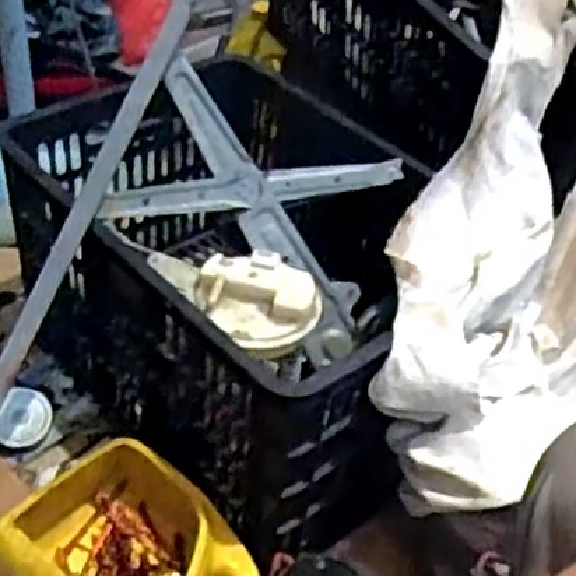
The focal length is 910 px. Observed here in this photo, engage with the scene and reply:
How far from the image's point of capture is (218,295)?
825 millimetres

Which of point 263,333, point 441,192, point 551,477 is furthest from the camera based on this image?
point 441,192

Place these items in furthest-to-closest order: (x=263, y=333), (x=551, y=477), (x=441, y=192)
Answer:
(x=441, y=192), (x=263, y=333), (x=551, y=477)

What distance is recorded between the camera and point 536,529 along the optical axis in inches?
17.30

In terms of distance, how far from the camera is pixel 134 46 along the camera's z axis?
143.4cm

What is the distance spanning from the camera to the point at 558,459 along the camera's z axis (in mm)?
452

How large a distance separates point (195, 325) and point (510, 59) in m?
0.410

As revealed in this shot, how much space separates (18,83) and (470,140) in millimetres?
760

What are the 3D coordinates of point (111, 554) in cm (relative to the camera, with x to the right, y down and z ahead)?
(-16.9, 25.4, 86.9)

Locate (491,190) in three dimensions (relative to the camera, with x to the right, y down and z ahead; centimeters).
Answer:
(20.5, -9.8, 91.2)

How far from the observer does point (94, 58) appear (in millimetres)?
1374

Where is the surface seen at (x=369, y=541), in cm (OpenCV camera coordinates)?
(8.4, 25.9, 93.1)

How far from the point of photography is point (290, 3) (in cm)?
126.1

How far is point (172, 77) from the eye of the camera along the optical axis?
33.02 inches

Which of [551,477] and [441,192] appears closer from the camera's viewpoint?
[551,477]

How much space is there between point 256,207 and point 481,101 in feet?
0.809

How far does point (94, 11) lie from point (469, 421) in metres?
1.005

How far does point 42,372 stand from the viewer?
1090mm

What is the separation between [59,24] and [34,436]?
71.4 cm

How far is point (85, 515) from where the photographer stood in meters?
0.907

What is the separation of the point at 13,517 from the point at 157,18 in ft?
3.200

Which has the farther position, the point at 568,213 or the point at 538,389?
the point at 568,213

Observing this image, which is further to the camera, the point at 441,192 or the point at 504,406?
the point at 441,192
